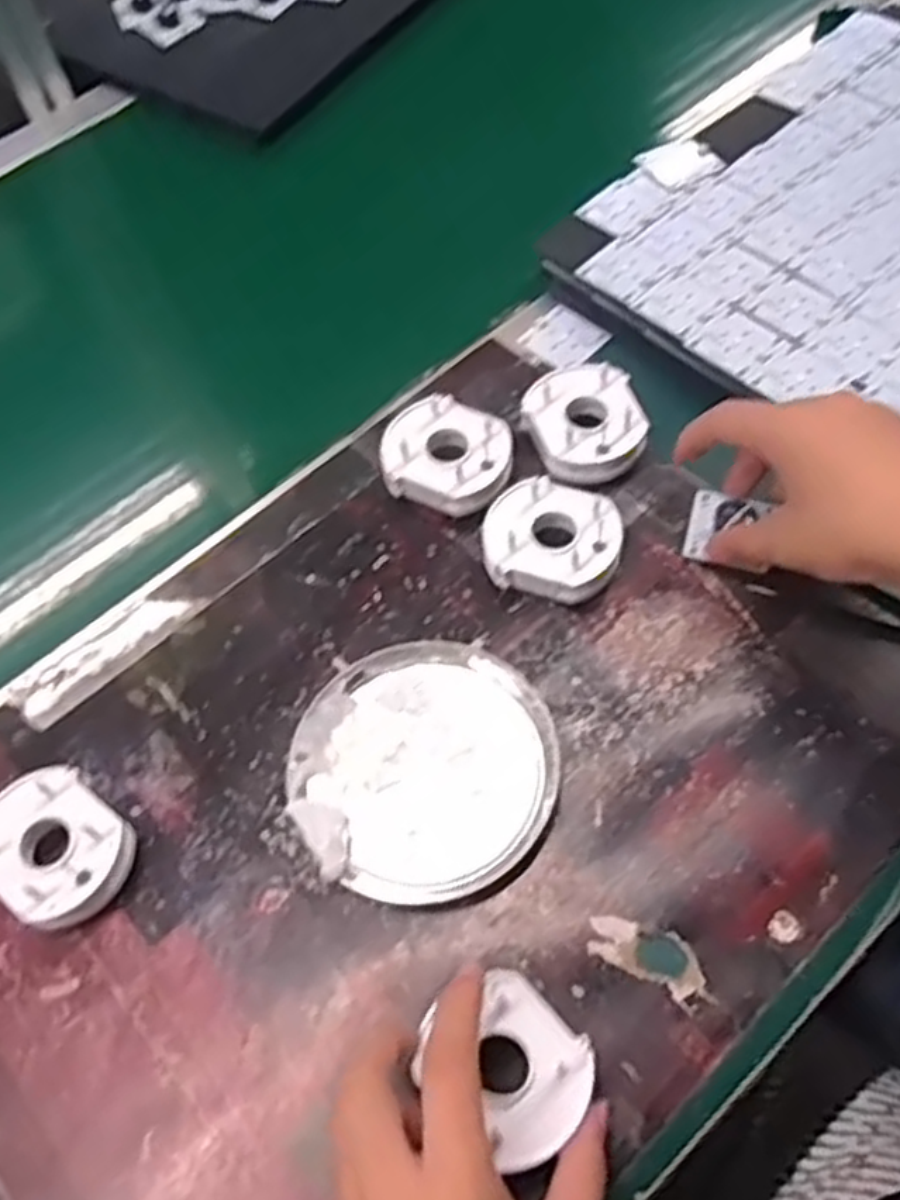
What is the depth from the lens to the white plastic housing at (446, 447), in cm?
54.2
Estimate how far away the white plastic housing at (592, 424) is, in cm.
54.2
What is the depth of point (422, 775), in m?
0.457
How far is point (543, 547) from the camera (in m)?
0.492
